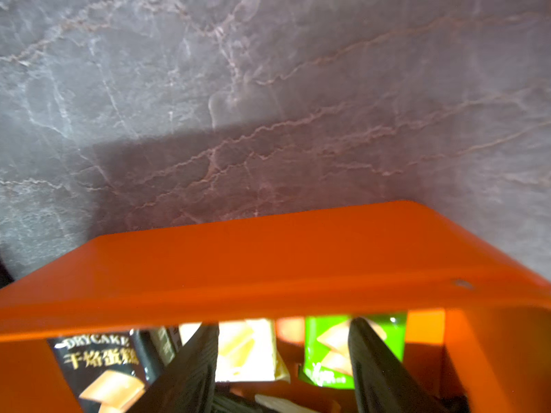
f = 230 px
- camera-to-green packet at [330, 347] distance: 4 inches
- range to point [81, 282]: 3 inches
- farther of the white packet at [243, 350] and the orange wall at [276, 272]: the white packet
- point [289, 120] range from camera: 4 inches
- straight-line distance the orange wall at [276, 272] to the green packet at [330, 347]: 3 inches
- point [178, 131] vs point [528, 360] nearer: point [528, 360]
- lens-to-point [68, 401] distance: 4 inches
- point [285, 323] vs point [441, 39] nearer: point [441, 39]
